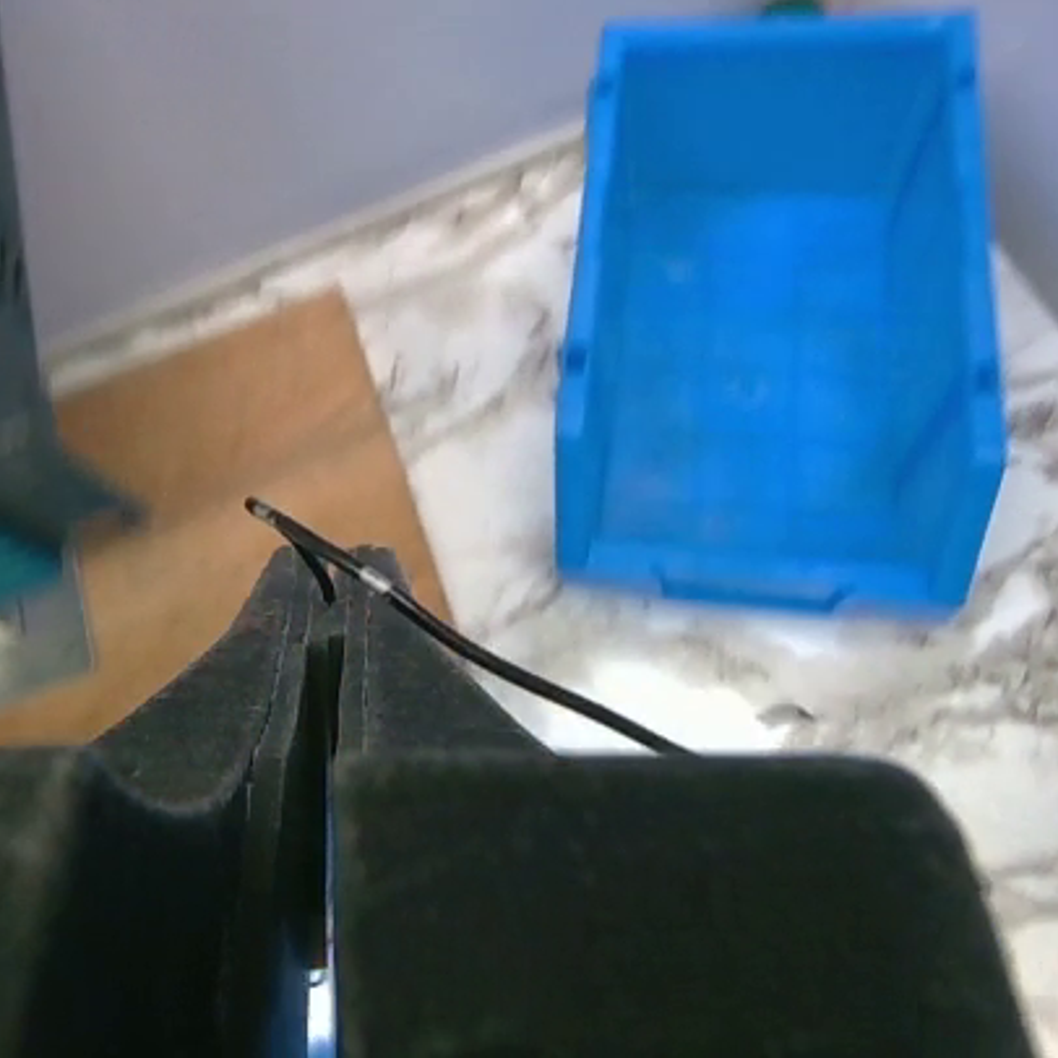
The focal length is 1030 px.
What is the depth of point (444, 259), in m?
0.557
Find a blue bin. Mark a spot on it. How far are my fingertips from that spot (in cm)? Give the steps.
Where the fingertips would meet: at (340, 573), depth ≈ 14.9 cm
Blue bin: at (783, 426), depth ≈ 47.3 cm
Ahead = object depth - fingertip depth = 47.3 - 14.9 = 32.4 cm
Right of the fingertips ≈ 19.2 cm
Down from the fingertips ≈ -2.5 cm
Straight-line distance = sqrt(ahead^2 + right^2 + down^2) = sqrt(32.4^2 + 19.2^2 + (-2.5)^2) = 37.7 cm
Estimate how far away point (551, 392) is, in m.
0.511
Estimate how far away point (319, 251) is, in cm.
57.9
